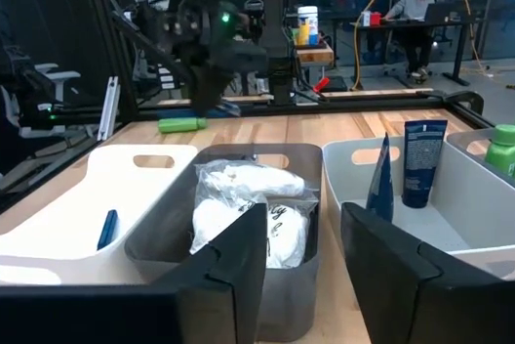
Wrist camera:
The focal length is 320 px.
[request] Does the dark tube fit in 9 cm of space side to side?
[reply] yes
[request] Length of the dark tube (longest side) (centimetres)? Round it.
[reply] 10
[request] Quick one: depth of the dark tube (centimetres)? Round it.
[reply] 35
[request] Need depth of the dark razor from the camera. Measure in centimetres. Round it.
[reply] 35
